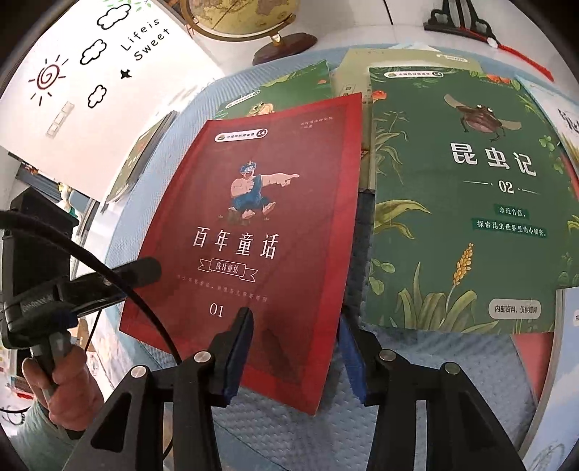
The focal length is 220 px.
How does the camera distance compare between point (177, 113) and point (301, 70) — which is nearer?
point (301, 70)

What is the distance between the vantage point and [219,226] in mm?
162

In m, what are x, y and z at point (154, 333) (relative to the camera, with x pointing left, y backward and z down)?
(0.110, -0.148, 0.063)

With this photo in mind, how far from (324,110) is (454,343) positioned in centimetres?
19.1

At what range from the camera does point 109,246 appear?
0.321 metres

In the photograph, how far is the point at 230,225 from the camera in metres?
0.159

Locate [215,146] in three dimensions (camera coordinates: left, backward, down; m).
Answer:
(0.075, -0.196, -0.109)

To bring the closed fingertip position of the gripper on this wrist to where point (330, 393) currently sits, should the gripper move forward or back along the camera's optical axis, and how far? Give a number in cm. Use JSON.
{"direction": "back", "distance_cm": 2.1}

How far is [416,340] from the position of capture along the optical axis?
97 mm

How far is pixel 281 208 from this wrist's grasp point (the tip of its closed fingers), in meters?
0.071

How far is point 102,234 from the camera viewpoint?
38.7cm

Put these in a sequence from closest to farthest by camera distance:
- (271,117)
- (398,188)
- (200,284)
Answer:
(398,188) < (200,284) < (271,117)

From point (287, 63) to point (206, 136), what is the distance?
19.0 centimetres

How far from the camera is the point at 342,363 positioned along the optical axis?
0.111m

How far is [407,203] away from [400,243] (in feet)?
0.079

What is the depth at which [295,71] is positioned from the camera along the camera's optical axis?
0.216 meters

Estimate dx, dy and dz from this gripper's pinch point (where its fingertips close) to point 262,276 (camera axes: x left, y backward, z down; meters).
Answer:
(0.019, -0.010, -0.023)

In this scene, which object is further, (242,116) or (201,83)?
(201,83)

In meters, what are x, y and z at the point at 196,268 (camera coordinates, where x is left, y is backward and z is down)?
(0.071, -0.158, 0.010)

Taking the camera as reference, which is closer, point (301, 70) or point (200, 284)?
point (200, 284)

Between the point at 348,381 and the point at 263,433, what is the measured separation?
2.80 inches

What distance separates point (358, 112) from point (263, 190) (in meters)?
0.098

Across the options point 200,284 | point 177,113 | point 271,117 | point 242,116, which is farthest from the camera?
point 177,113

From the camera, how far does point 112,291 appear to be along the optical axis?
0.376 feet

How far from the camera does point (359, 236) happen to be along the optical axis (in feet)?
0.420

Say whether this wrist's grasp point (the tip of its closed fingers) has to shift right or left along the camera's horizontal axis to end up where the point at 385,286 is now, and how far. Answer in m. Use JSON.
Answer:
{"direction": "right", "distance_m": 0.048}

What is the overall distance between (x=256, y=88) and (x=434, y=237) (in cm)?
29.0
